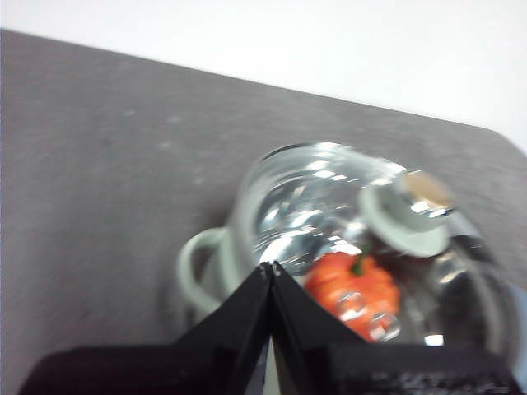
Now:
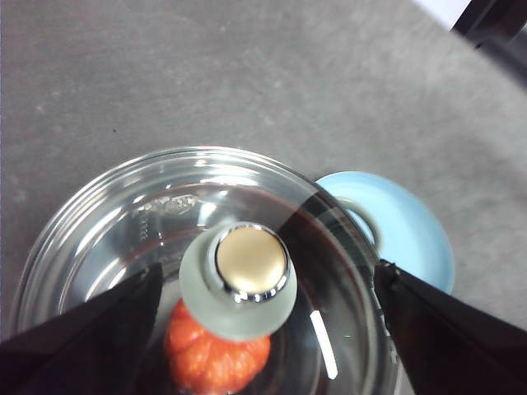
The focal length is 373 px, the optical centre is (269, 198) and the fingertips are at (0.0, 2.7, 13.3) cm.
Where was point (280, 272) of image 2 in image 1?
[450, 202]
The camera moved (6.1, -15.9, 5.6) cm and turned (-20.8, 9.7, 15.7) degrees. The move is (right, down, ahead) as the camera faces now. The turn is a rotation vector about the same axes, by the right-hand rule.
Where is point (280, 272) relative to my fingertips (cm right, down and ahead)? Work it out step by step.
Match in image 1: (450, 202)
Lens distortion: small
With the camera's turn undone = (450, 202) rotated by (20.8, -9.7, -15.7) degrees = (365, 23)
Parallax in y = 23 - 272 = -249 px
Pixels from centre = 23 - 198 = -175 px
Depth = (focal length * move down - pixels from centre * move ahead) / parallax = (373 * (-15.9) - (-175) * 5.6) / (-249) = (-5930.7 - (-980)) / (-249) = -4950.7 / (-249) = 19.9 cm
Right of the camera = (x - centre x) * depth / focal length = (280 - 269) * 19.9 / 373 = 0.6 cm
Down from the camera = (y - centre y) * depth / focal length = (272 - 198) * 19.9 / 373 = 3.9 cm
Offset = (right, down, depth) - fingertips = (0.6, 3.9, 19.9) - (0.0, 2.7, 13.3) = (0.6, 1.2, 6.6) cm
Is that point where the fingertips would close? no
